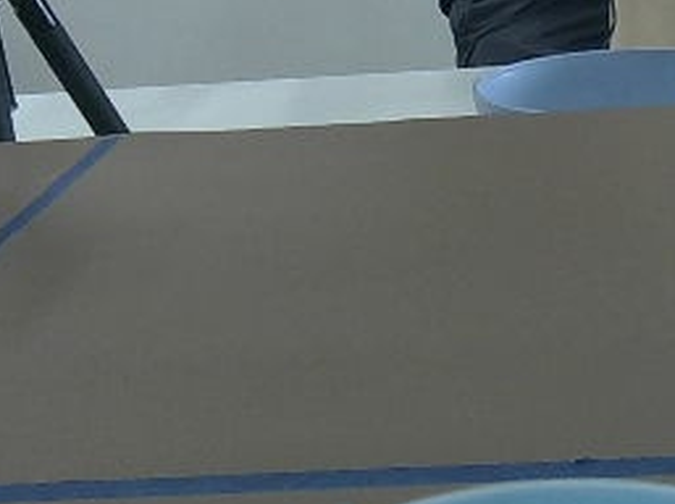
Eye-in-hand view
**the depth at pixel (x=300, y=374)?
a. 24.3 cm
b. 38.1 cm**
b

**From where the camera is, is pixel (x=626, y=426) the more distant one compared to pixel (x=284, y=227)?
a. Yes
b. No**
b

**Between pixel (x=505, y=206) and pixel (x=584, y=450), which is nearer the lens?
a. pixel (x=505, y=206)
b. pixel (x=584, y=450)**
b

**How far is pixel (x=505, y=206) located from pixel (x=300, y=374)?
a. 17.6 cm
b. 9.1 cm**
a

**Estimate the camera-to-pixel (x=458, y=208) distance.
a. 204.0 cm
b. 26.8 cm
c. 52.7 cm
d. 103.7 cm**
c

